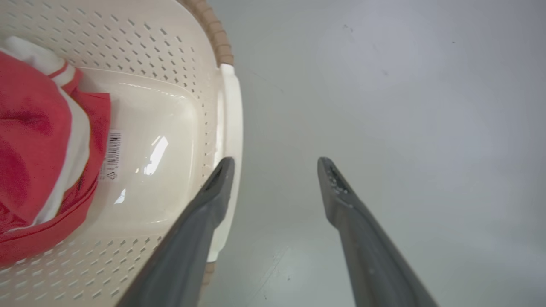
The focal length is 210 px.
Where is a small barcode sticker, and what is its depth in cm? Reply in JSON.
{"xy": [108, 175], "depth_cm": 23.6}
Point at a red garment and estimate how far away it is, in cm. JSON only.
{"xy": [94, 103], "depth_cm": 20.5}
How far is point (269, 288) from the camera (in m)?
0.273
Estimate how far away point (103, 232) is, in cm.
22.7
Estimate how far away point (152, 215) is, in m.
0.247
